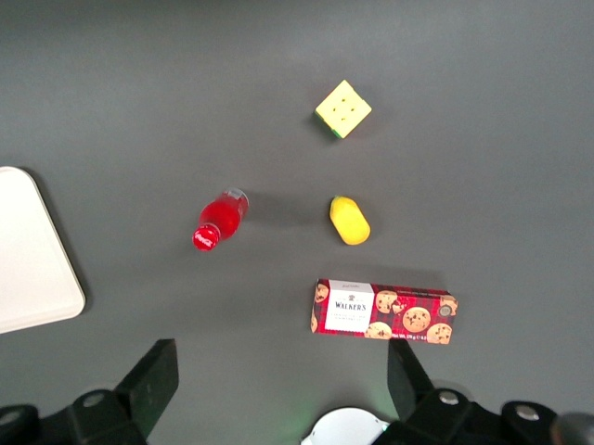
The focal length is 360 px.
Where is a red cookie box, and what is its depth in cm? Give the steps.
Location: (355, 310)
Endpoints: (314, 305), (453, 318)
Span in the image = sqrt((453 - 314)^2 + (318 - 305)^2) = 140 px
True span: about 23.9 cm
Depth = focal length * true span / span in the image = 360 * 23.9 / 140 = 61.5 cm
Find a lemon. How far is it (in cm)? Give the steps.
Location: (349, 222)
Endpoints: (335, 197), (361, 242)
Span in the image = sqrt((361 - 335)^2 + (242 - 197)^2) = 52 px
True span: about 8.3 cm
Depth = focal length * true span / span in the image = 360 * 8.3 / 52 = 57.5 cm
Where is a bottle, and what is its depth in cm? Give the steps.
Location: (219, 220)
Endpoints: (206, 206), (233, 234)
Span in the image = sqrt((233 - 206)^2 + (234 - 206)^2) = 39 px
True span: about 5.2 cm
Depth = focal length * true span / span in the image = 360 * 5.2 / 39 = 48.0 cm
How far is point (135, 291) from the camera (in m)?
0.620
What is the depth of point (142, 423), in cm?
11.4
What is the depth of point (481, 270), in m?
0.630
